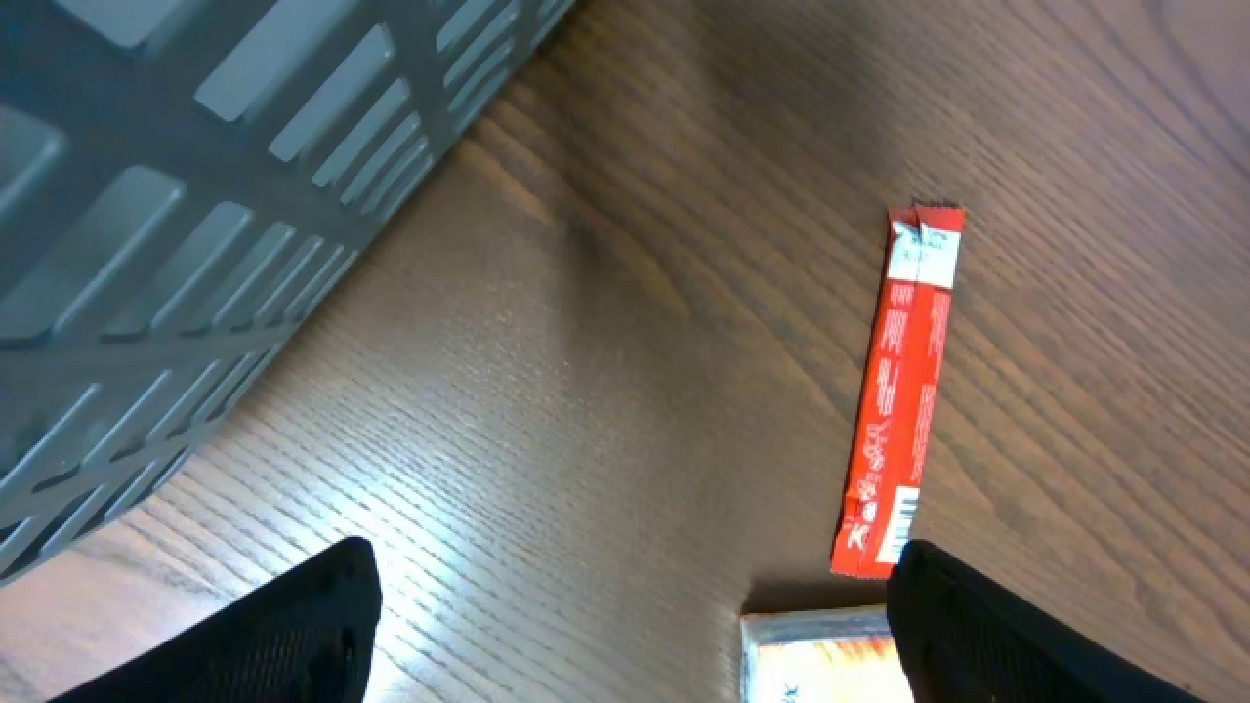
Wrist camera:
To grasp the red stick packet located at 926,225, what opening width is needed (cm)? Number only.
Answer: 2.9
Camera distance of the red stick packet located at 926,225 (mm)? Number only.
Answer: 261
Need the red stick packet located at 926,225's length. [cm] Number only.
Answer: 15.7
